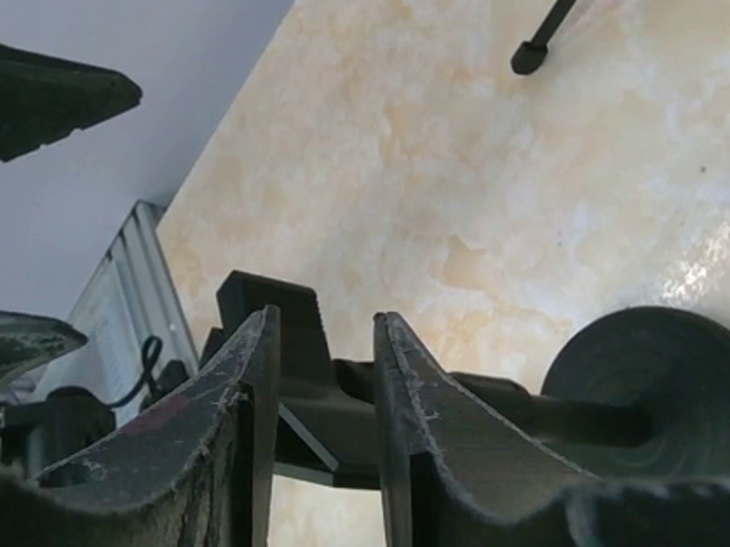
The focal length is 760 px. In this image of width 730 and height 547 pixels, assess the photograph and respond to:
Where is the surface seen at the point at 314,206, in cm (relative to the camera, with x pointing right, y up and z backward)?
(-3.8, 5.1, -56.2)

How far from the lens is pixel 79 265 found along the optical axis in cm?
80.8

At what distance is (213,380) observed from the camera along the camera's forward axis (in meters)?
0.11

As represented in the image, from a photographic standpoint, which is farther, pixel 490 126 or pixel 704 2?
pixel 490 126

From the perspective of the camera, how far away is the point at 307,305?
0.20m

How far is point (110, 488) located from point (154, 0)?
2.140 feet

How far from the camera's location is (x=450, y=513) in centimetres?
6.3

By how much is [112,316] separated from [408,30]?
0.44m

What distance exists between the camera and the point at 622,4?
0.40 metres

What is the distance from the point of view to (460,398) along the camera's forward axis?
0.10 m

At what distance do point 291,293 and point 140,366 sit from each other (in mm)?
537

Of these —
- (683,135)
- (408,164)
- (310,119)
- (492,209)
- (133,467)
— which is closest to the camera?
(133,467)

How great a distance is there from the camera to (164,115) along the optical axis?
727 mm

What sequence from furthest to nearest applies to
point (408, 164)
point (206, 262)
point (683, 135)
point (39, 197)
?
point (39, 197) → point (206, 262) → point (408, 164) → point (683, 135)

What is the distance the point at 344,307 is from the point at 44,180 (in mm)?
379

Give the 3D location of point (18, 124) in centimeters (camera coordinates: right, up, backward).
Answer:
(-12.4, 5.3, -26.2)

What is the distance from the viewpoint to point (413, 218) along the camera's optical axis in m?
0.48

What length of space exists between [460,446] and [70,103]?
0.706 feet

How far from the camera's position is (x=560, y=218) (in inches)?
15.79

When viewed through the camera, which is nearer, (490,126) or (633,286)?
(633,286)

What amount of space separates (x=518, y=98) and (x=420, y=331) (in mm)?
150

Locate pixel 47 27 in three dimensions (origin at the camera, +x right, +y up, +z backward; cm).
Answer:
(-27.0, 21.0, -62.0)

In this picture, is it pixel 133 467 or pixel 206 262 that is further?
pixel 206 262
